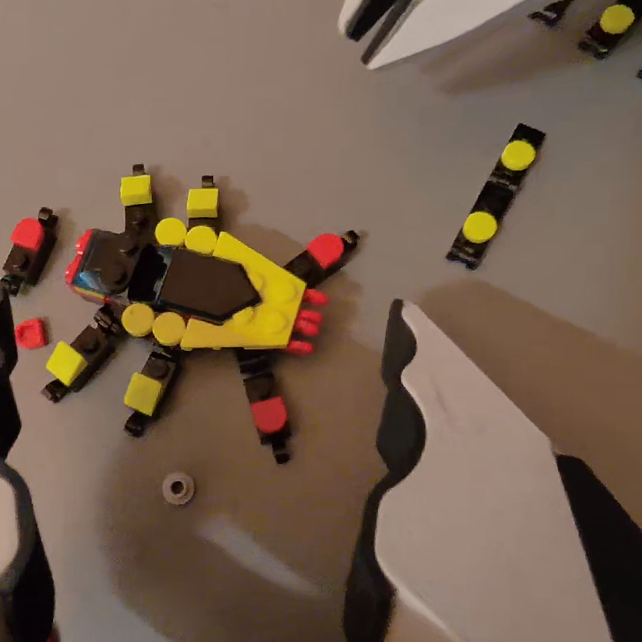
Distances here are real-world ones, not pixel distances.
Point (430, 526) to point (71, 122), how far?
164 millimetres
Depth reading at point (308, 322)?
154 millimetres
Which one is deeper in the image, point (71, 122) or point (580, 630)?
Point (71, 122)
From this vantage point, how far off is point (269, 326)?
146 millimetres
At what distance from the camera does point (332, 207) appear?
181 millimetres
